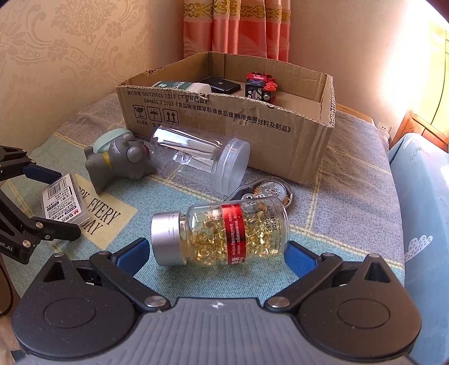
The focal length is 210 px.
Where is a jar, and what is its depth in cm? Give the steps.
Location: (239, 231)
Endpoints: (151, 241), (288, 226)
Size in pixels = √((288 − 151)² + (241 − 226)²) = 138 px
Actual size ≈ 9.4 cm
Depth = focal length × actual size / size in pixels = 210 × 9.4 / 138 = 14.3 cm
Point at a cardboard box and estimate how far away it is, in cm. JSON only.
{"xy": [287, 134], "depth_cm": 17.4}
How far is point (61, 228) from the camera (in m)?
0.14
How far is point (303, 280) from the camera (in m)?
0.07
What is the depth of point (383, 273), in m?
0.06
